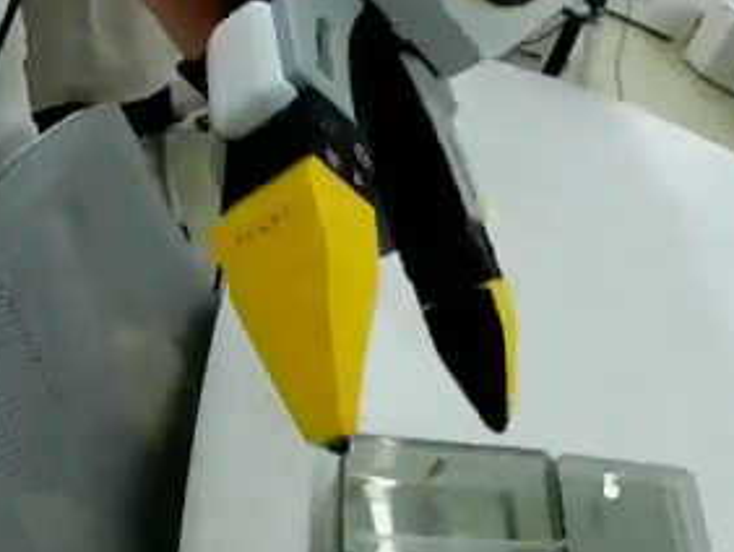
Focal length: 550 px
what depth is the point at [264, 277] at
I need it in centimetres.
9.1 cm
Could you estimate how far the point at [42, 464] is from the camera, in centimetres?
20.9 cm
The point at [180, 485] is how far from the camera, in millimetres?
296 mm
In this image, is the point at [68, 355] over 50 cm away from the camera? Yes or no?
No
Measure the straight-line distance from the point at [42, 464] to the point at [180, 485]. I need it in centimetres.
10.4 cm
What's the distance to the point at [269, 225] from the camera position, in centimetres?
9.1 cm
